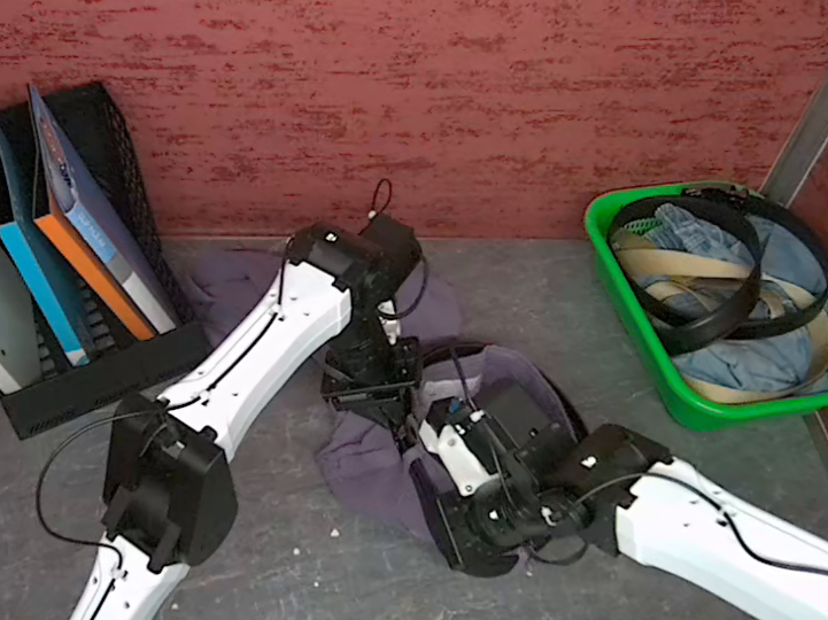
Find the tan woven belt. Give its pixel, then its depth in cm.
(639, 250), 114.3 cm
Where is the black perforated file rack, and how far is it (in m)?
(83, 278), 0.914 m
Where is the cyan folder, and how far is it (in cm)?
(13, 212), 82.2 cm
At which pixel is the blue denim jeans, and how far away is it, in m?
(770, 277), 1.033 m
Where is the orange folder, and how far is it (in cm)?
(78, 262), 89.4 cm
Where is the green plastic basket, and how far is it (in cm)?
(732, 311), 97.7 cm
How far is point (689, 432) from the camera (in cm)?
103.8
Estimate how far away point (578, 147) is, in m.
1.14
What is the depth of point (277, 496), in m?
0.97
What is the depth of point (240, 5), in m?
0.97
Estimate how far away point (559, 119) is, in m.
1.10
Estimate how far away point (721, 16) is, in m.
0.99
